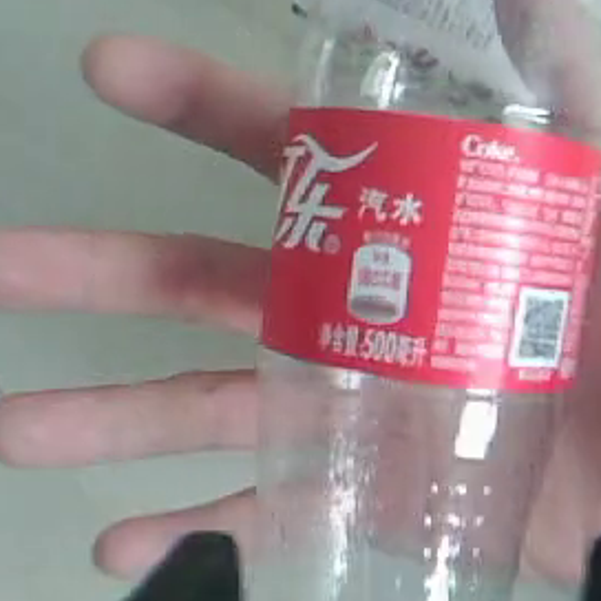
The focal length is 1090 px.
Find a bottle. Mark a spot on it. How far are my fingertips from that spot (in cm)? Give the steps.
Where the fingertips would meet: at (404, 600), depth: about 12.0 cm
Bottle: at (445, 155), depth: about 17.8 cm
Ahead = object depth - fingertip depth = 17.8 - 12.0 = 5.8 cm
Right of the fingertips: about 0.6 cm
Down from the fingertips: about -5.7 cm
Distance = sqrt(ahead^2 + right^2 + down^2) = sqrt(5.8^2 + 0.6^2 + (-5.7)^2) = 8.2 cm
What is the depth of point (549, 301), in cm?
18.6
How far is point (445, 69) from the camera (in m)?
0.182
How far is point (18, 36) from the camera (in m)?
0.329
